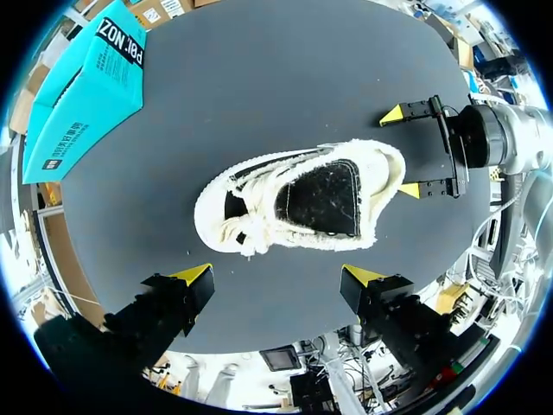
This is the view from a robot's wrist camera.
Q: How far would I have to move to get from pixel column 231, row 310 to pixel column 261, row 347 in a straight line?
(A) 11 cm (B) 24 cm
A: A
Q: What's the depth of pixel column 312, row 196 in this frame?
(A) 27 cm (B) 7 cm (C) 4 cm (D) 14 cm
A: D
Q: Checking: how far is pixel column 261, row 347 from my camera right now?
(A) 27 cm (B) 52 cm
A: A
Q: Estimate depth: pixel column 277, row 332.
(A) 43 cm (B) 26 cm
A: B
Q: Is the camera closer to pixel column 231, row 310 than to pixel column 285, row 75?
(A) No (B) Yes
A: A
Q: Guess how far pixel column 285, row 316 is from the lens.
(A) 26 cm (B) 12 cm
A: A
Q: Distance between pixel column 276, row 258 and pixel column 285, row 75 please
(A) 38 cm (B) 26 cm
A: B
Q: I want to know how far pixel column 276, row 258 is from the camera.
(A) 57 cm (B) 37 cm (C) 24 cm
A: C
